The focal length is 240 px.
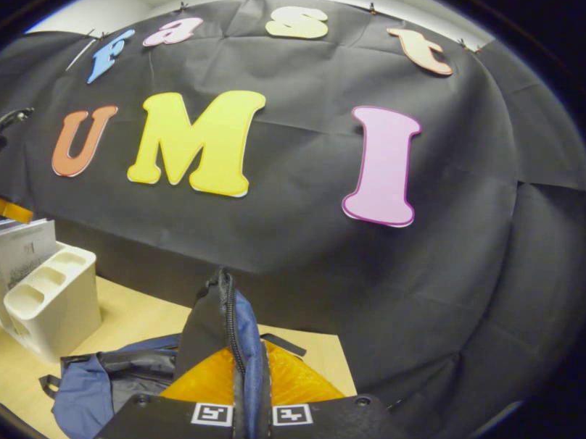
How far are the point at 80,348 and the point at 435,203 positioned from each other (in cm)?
83.9

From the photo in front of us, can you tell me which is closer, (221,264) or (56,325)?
(56,325)

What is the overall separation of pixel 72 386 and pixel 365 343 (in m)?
0.685

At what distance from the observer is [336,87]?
50.2 centimetres

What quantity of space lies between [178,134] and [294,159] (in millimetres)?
302

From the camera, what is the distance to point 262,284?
1.756ft

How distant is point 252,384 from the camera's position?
0.252ft

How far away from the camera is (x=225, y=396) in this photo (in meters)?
0.064

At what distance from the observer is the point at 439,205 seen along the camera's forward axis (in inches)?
19.01

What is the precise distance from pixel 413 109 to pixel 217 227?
23.01 inches

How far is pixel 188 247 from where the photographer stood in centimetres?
53.0

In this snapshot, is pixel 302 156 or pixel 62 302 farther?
pixel 302 156

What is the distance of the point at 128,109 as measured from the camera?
20.74 inches

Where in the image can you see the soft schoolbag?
(224, 322)

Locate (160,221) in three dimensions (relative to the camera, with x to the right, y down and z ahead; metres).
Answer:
(-0.329, -0.005, 0.536)

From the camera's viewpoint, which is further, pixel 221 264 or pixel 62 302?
pixel 221 264

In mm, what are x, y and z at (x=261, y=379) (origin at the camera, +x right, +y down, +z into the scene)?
(-10, 79, 81)

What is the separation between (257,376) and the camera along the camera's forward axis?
0.084 m
